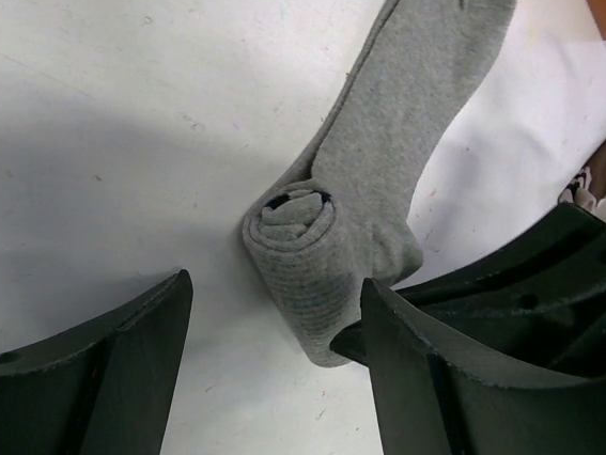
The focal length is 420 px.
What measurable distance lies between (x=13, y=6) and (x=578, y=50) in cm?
40.0

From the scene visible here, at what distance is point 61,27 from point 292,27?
79 millimetres

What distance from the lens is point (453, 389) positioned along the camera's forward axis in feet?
0.21

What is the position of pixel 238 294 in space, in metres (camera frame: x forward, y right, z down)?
(0.172, -0.026, 0.028)

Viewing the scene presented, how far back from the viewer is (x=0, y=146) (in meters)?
0.10

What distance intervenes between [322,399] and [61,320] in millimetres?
153

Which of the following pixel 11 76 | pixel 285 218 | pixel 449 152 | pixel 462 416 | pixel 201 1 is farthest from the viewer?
pixel 449 152

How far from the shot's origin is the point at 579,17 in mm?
334

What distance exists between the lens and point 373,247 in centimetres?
21.4

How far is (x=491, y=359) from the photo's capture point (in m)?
0.08

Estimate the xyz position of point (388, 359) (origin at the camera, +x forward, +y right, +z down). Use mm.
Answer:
(107, 22, 34)

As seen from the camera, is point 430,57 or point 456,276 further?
point 430,57

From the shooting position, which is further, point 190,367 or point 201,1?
point 190,367

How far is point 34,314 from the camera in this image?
4.74 inches

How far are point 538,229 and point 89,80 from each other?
18.7 centimetres

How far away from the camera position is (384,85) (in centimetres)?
19.9

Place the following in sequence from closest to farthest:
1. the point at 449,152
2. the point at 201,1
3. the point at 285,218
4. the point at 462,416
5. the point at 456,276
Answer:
the point at 462,416, the point at 201,1, the point at 285,218, the point at 456,276, the point at 449,152

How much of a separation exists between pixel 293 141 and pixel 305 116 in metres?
0.01

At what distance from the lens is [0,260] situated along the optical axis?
0.11 meters

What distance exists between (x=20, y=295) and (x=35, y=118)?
50 millimetres

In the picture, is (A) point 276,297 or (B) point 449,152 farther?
(B) point 449,152

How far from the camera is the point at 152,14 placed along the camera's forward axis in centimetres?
12.2

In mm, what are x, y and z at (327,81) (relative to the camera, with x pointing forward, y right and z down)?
(175, 10, -60)
